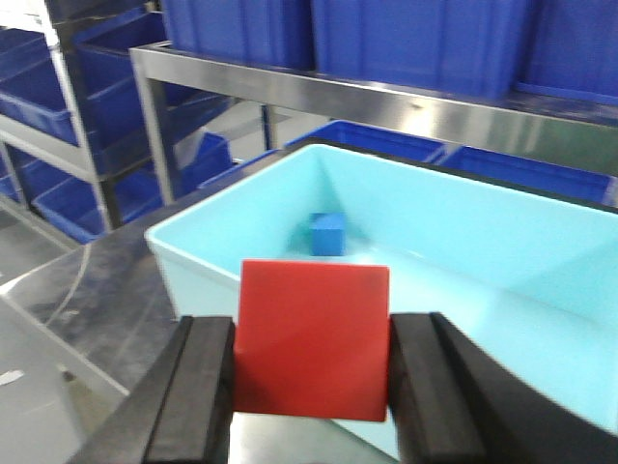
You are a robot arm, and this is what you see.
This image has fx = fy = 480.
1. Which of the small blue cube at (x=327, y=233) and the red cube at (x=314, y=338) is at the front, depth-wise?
the red cube
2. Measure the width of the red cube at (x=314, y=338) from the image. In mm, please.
35 mm
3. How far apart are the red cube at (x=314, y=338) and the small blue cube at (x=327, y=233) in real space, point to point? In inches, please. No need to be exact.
15 in
